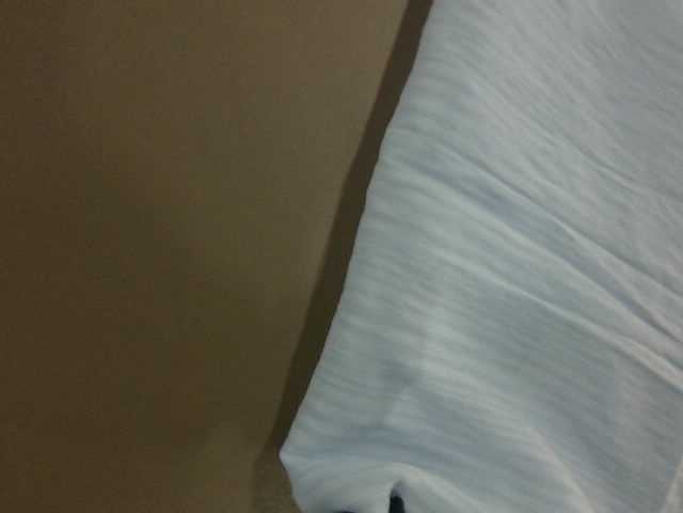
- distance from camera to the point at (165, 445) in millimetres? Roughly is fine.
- 142 mm.
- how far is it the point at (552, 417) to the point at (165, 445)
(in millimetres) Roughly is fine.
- 129 mm.
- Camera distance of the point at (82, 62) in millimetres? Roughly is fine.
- 132 mm.
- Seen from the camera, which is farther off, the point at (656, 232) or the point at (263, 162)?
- The point at (656, 232).
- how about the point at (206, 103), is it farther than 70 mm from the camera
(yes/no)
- Yes.
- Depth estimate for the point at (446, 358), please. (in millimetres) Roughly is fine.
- 162 mm.
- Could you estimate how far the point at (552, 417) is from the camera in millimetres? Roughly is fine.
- 176 mm.
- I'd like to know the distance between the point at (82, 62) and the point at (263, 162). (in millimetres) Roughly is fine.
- 54 mm.
